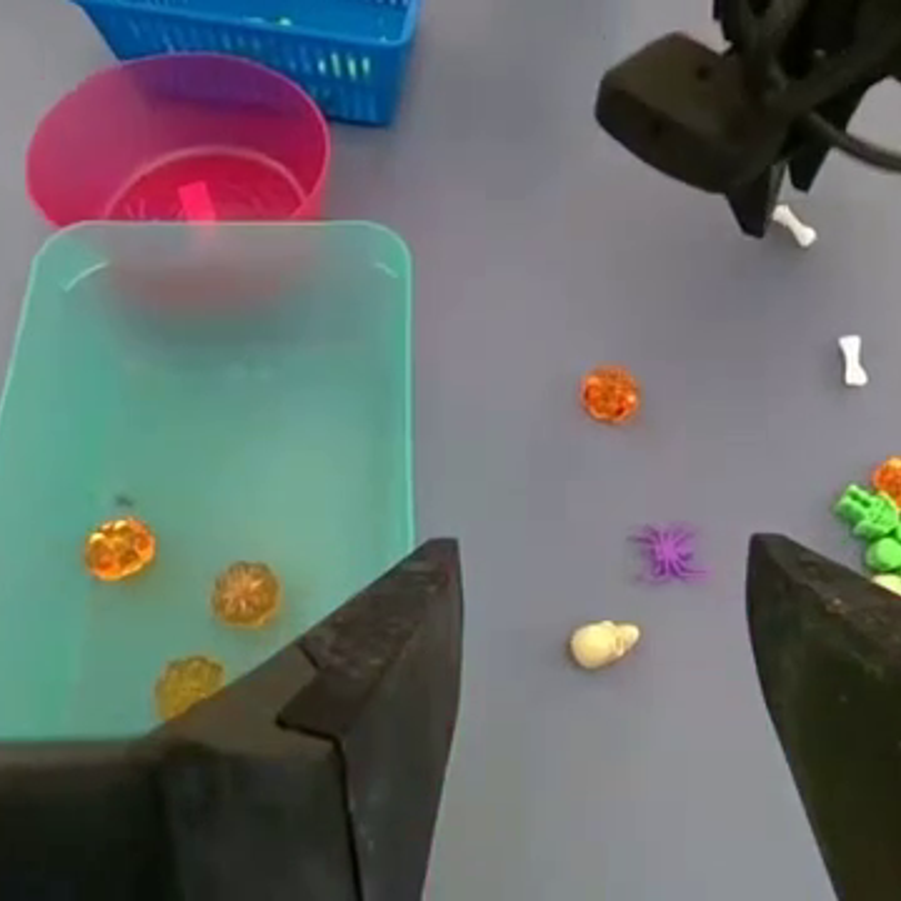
Q1. If the pale skull swapped spots with whatever lies at the centre of the frame, would the centre item head right or left?
A1. right

Q2. Suppose a robot drags the pale skull a little to the left. Relative to the image, is that toward the centre or away from the centre?
A2. toward the centre

